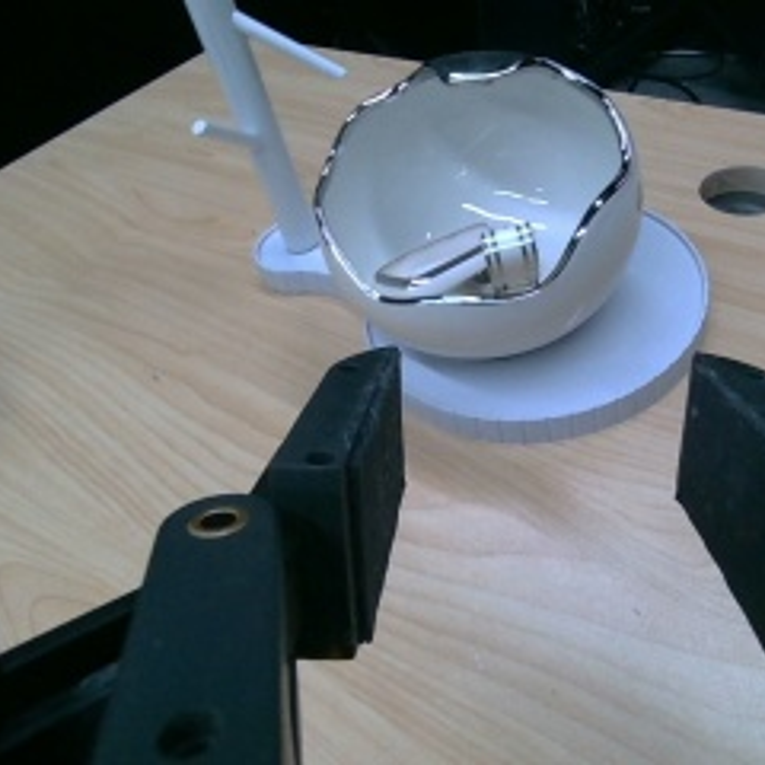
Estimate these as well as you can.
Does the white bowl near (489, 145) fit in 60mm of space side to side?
No

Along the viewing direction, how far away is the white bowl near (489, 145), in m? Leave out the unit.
0.331

